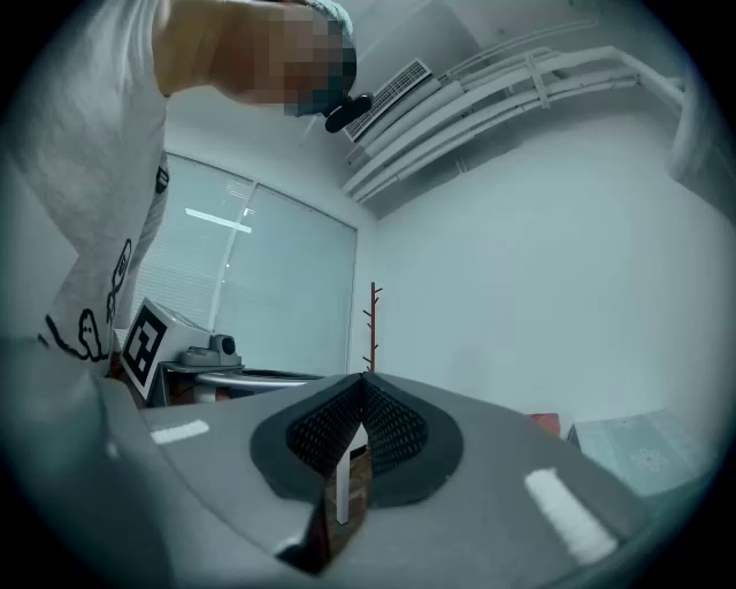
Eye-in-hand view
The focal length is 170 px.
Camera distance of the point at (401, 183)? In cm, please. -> About 189.7 cm from the camera.
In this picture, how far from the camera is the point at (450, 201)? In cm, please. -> Close to 136.9 cm.
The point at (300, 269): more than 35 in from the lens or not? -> Yes.
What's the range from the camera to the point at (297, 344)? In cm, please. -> Looks like 127.6 cm.
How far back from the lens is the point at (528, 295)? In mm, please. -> About 839 mm.
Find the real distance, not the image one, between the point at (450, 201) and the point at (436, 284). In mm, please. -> 764 mm or so.
